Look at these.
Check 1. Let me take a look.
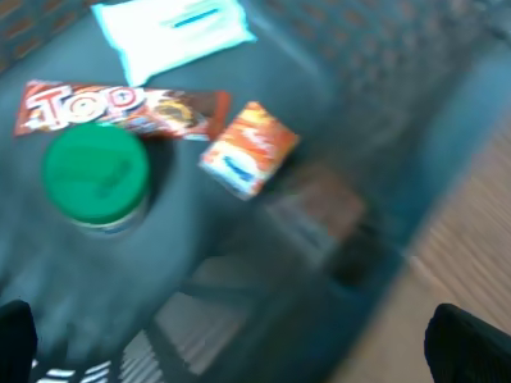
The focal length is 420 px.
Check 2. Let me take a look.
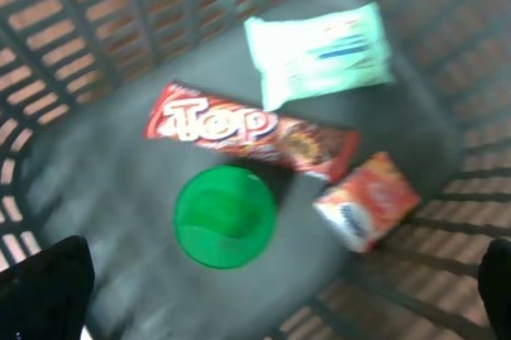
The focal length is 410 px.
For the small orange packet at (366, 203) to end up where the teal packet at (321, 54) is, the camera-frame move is 1.3 inches to the left, 5.1 inches up and 1.6 inches forward.
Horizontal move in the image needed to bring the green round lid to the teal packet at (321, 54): right.
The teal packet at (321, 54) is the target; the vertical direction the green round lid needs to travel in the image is up.
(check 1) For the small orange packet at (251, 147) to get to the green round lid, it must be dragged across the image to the left.
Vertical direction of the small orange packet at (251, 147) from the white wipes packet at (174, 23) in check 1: down
